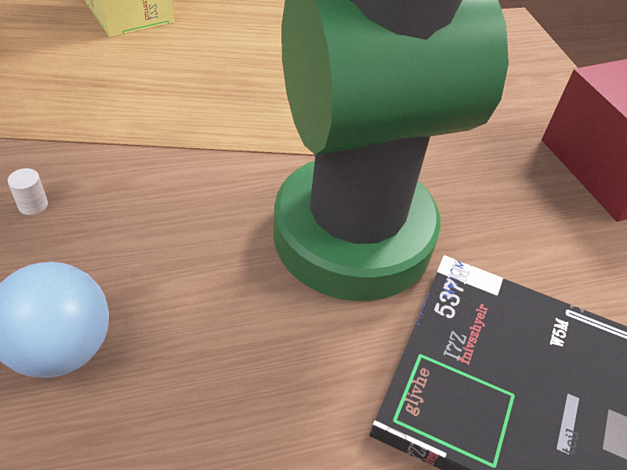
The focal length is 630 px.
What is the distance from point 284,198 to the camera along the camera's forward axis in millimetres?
443

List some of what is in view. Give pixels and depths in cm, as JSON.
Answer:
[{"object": "cylinder", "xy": [27, 191], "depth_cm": 44.3}, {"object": "ball", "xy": [50, 319], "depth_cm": 33.5}]

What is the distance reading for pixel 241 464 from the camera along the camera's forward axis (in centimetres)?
35.3

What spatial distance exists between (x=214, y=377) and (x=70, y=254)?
0.142m

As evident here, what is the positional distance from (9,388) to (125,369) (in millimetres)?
66

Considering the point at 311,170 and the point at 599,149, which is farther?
the point at 599,149

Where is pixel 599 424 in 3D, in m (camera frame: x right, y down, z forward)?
(0.169, 0.112, 0.371)

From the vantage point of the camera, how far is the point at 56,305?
1.109 ft

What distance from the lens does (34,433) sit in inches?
13.96

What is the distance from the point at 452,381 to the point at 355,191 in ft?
0.426

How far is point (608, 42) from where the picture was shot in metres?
2.007

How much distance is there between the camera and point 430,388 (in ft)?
1.238

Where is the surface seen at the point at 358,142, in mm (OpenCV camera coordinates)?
(24, -50, 336)

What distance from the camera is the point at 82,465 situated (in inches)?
13.59

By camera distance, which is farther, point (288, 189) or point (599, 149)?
point (599, 149)

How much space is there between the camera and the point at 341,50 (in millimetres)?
300

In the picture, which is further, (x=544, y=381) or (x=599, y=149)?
(x=599, y=149)

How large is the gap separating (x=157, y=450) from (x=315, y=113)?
0.207 m
